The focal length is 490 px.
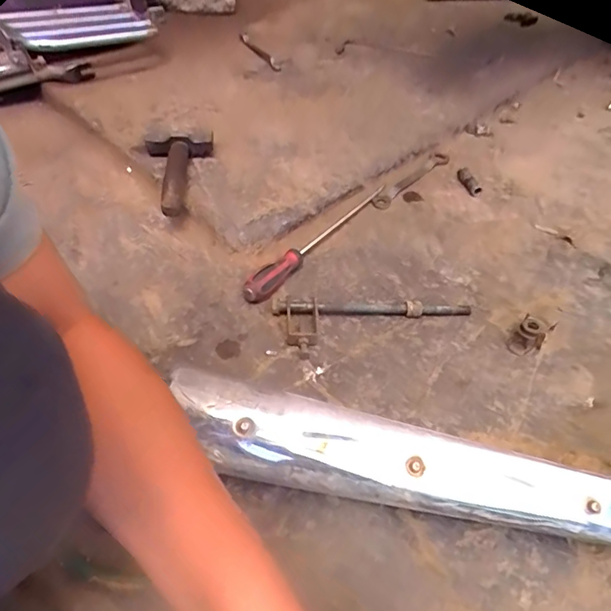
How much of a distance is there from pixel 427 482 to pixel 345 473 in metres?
0.078

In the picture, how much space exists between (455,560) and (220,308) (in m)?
0.437

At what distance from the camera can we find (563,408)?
2.050 ft

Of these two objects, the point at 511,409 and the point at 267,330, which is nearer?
the point at 511,409

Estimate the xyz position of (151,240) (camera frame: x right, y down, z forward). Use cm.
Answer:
(-25.8, -10.9, 82.2)

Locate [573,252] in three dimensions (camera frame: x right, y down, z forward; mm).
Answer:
(455, -89, 835)

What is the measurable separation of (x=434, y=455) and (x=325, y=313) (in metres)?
0.301

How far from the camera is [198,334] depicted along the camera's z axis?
0.688 m

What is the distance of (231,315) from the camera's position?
71.6 centimetres

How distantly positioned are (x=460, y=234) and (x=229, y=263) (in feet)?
1.361

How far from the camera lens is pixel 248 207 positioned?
2.779 ft

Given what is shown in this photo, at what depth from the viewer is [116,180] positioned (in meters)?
0.935

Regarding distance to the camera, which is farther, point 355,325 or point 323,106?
point 323,106

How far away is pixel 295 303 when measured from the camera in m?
0.734

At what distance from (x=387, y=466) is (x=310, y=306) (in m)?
0.296

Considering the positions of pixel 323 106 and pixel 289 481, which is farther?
pixel 323 106

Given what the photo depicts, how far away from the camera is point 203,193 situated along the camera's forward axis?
86.0 cm

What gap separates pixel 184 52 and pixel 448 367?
1.073 m

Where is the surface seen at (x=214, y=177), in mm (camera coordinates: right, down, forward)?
(-167, -234, 902)

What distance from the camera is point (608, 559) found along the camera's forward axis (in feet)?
1.670

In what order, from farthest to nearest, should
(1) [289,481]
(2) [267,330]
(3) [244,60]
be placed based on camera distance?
(3) [244,60]
(2) [267,330]
(1) [289,481]

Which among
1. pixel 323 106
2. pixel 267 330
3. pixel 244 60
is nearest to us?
pixel 267 330

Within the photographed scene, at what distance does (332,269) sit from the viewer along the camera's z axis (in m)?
0.815
